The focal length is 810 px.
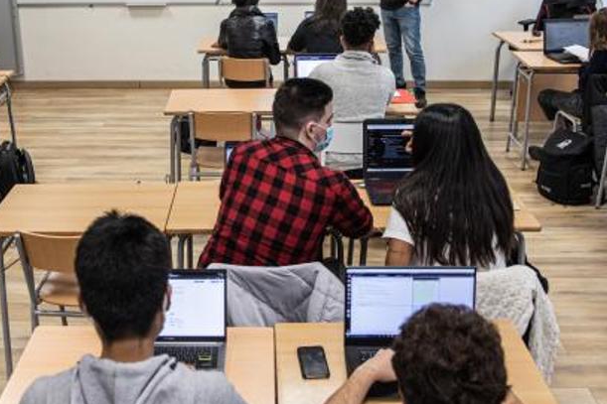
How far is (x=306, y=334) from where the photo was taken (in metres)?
2.46

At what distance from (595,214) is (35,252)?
3.82 m

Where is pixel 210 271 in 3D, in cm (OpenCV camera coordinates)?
(-28, 20, 240)

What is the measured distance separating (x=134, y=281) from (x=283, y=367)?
0.84 meters

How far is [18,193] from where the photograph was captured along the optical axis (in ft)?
11.8

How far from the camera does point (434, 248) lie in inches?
100.0

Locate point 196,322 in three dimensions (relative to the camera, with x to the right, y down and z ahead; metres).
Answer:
(-0.32, 0.35, 2.39)

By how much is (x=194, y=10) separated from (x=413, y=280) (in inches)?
248

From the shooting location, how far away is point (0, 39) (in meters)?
7.96

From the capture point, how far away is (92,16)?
8.06m

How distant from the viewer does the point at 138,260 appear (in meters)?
1.59

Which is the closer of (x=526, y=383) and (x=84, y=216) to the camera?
(x=526, y=383)

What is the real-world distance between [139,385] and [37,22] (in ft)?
24.0

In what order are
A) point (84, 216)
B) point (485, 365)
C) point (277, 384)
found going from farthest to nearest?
point (84, 216) → point (277, 384) → point (485, 365)

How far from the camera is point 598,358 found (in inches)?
152

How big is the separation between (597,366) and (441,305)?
2444 millimetres

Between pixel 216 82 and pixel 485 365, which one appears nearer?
pixel 485 365

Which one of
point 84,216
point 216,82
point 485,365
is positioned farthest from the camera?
point 216,82

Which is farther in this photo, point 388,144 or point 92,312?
point 388,144

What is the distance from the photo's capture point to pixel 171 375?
1.55m

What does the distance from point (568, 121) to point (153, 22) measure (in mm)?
4226

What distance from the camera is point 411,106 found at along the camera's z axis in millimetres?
4808

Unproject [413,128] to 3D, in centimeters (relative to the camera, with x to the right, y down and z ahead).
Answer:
(36, -24, 269)
